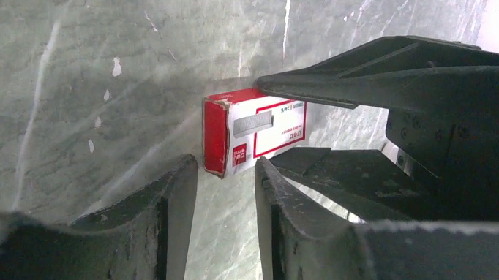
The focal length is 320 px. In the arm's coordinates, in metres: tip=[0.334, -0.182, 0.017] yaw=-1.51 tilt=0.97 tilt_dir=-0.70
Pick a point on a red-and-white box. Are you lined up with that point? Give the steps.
Red-and-white box: at (254, 122)
Spot straight below the gripper: (224, 161)
Error right in the picture ≈ 0.019 m
Error up in the picture ≈ 0.017 m
Picture right, in the arm's axes = (cos(yaw), sin(yaw)) = (cos(-1.51), sin(-1.51)) = (0.061, -0.998)
Picture up, in the arm's axes = (-sin(yaw), cos(yaw)) = (0.998, 0.061)
Move = error right × picture right + error up × picture up = 0.019 × (0.061, -0.998) + 0.017 × (0.998, 0.061) = (0.018, -0.018) m
Goal = tip + move = (0.334, -0.182) + (0.018, -0.018) = (0.352, -0.200) m
Distance to move = √(0.018² + (-0.018)²) = 0.025 m
Lined up (within 0.02 m)? 0.025 ≥ 0.02, so no
